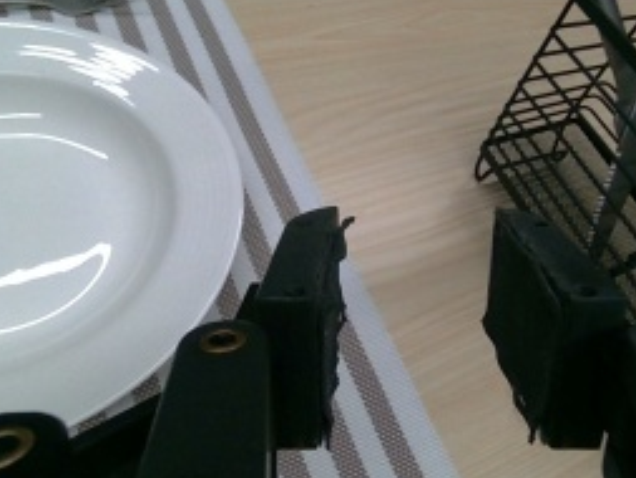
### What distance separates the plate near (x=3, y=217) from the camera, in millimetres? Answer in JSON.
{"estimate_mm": 265}

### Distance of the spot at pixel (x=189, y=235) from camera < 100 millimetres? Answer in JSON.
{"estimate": false}

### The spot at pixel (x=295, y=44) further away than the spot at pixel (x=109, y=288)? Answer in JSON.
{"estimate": true}

